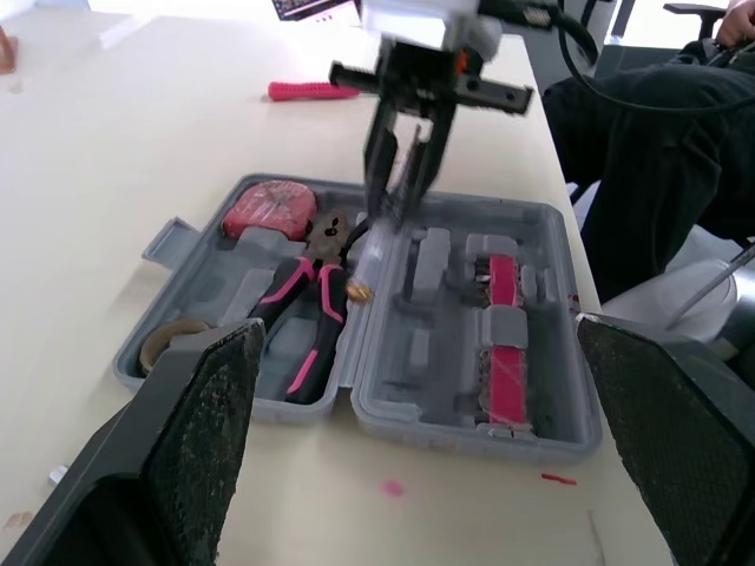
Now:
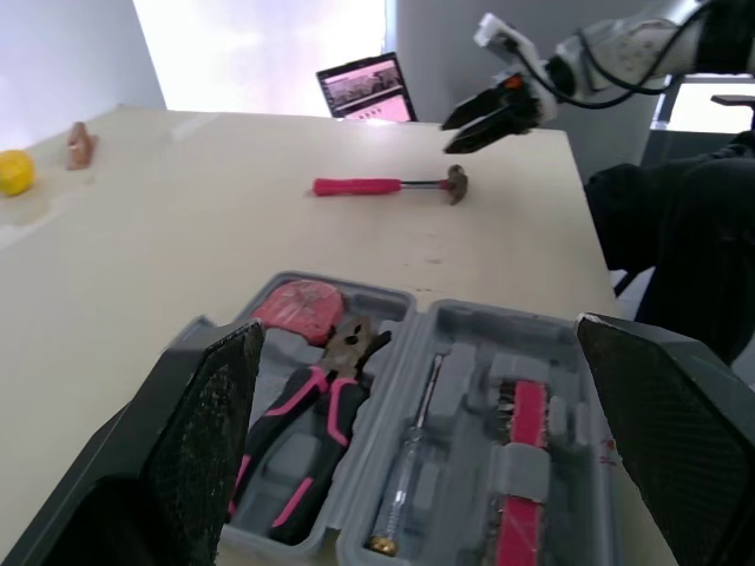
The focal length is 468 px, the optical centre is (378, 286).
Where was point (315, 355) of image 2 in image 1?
[297, 248]
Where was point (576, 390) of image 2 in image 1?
[541, 261]
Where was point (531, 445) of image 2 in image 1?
[509, 305]
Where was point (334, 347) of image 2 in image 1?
[315, 239]
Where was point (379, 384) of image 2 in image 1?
[363, 269]
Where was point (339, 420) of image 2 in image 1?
[332, 301]
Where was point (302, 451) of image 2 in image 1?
[300, 332]
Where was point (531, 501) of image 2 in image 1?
[514, 348]
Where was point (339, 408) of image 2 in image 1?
[330, 291]
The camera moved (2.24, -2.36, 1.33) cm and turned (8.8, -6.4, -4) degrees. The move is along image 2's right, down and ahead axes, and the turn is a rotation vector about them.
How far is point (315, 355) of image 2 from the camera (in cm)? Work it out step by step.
In image 1: (297, 248)
Lens distortion: small
With the camera's turn undone = (297, 248) rotated by (-8.8, 6.4, 4) degrees = (350, 316)
Shift in y = 316 - 355 = -39 px
Pixels from centre = 316 - 286 = 30 px
Depth = (focal length · move down - pixels from centre · move ahead) / shift = (468 · (-2.36) - 30 · 1.33) / (-39) = (-1104.48 - 39.9) / (-39) = -1144.38 / (-39) = 29.3 cm
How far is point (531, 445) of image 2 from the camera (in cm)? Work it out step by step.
In image 1: (509, 305)
Lens distortion: small
With the camera's turn undone = (509, 305) rotated by (-8.8, 6.4, 4) degrees = (566, 392)
Shift in y = 392 - 445 = -53 px
Pixels from centre = 392 - 286 = 106 px
Depth = (focal length · move down - pixels from centre · move ahead) / shift = (468 · (-2.36) - 106 · 1.33) / (-53) = (-1104.48 - 140.98) / (-53) = -1245.46 / (-53) = 23.5 cm
